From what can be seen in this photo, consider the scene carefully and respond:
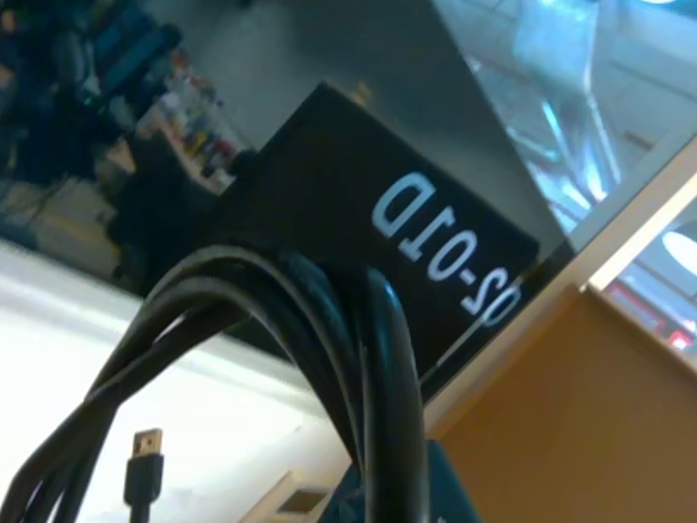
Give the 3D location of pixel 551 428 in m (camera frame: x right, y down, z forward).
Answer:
(0.332, 0.273, 0.866)

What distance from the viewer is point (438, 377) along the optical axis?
992mm

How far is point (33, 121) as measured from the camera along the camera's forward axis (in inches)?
18.79

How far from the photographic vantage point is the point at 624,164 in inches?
34.70

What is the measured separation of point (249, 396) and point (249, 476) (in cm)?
16.3

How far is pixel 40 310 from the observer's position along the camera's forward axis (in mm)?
518

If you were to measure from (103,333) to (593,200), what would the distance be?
755mm

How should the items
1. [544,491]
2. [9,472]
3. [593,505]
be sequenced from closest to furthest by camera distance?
[9,472] → [593,505] → [544,491]

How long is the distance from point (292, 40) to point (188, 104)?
113mm

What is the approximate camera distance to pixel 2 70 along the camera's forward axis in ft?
1.474

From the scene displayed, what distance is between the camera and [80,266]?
561 millimetres

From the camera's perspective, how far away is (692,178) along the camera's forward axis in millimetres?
893

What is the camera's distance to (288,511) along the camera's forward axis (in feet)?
2.873

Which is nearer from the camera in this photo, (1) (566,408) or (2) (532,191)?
(2) (532,191)

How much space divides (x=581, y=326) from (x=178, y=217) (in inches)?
26.59

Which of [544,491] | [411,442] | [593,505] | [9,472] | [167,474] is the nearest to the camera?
[411,442]

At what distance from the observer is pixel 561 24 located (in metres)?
0.659

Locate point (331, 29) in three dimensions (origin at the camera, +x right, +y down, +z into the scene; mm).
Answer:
(-15, -222, 539)

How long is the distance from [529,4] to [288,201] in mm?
356

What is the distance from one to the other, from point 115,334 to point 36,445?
143 millimetres

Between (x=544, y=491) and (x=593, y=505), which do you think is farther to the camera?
(x=544, y=491)

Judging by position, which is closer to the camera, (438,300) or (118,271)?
(118,271)

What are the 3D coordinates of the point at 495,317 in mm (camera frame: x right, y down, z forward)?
(263, 101, 968)
